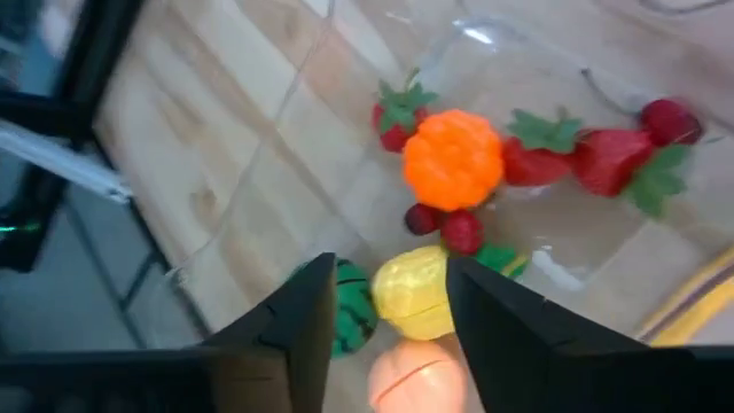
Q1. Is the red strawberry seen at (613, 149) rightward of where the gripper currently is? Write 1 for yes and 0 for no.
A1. 1

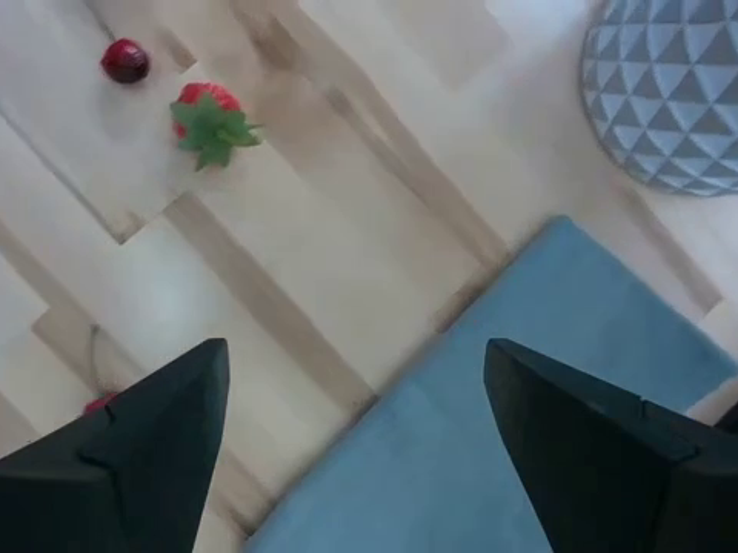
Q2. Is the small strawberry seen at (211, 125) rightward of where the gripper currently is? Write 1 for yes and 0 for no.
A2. 0

